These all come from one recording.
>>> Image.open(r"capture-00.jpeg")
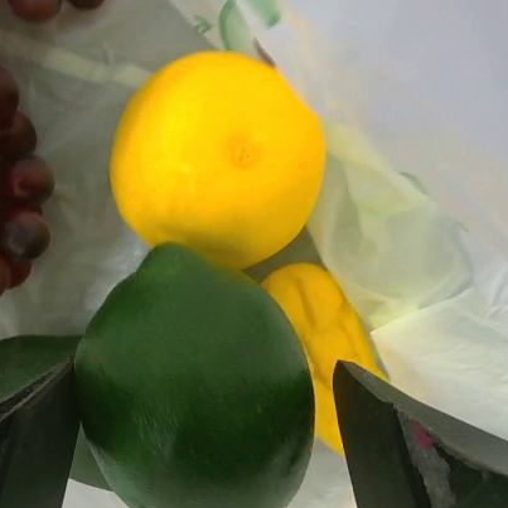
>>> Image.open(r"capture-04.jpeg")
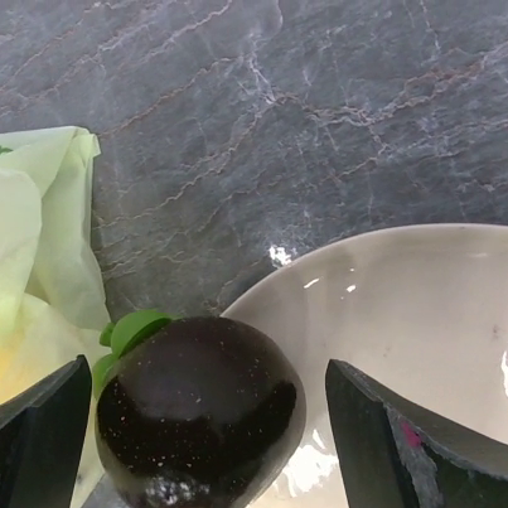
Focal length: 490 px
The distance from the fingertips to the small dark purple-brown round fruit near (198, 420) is 2.2 cm.
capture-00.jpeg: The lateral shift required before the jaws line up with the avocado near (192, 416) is 0.3 cm to the left.
